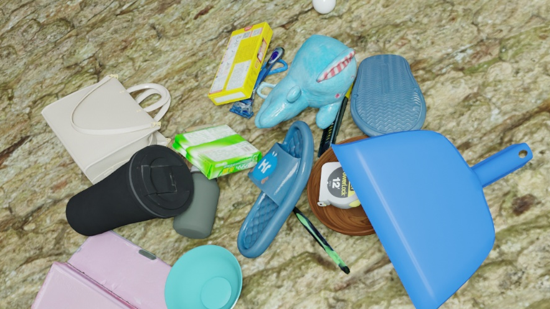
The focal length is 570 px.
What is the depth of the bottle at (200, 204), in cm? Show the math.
Edges: (204, 175), (183, 236)
Real span across the view: about 10.0 cm
Span in the image = sqrt((204 - 183)^2 + (236 - 175)^2) = 65 px
Depth = focal length * real span / span in the image = 570 * 10.0 / 65 = 87.7 cm
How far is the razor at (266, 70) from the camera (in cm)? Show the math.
Edges: (284, 49), (235, 114)
Real span across the view: about 13.4 cm
Span in the image = sqrt((284 - 235)^2 + (114 - 49)^2) = 81 px
Depth = focal length * real span / span in the image = 570 * 13.4 / 81 = 94.3 cm
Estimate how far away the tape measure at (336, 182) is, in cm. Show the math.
Edges: (339, 162), (339, 208)
Real span across the view: about 6.2 cm
Span in the image = 208 - 162 = 46 px
Depth = focal length * real span / span in the image = 570 * 6.2 / 46 = 76.8 cm
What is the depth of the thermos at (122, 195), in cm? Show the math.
Edges: (66, 207), (192, 178)
Real span across the view: about 19.7 cm
Span in the image = sqrt((192 - 66)^2 + (207 - 178)^2) = 129 px
Depth = focal length * real span / span in the image = 570 * 19.7 / 129 = 87.0 cm
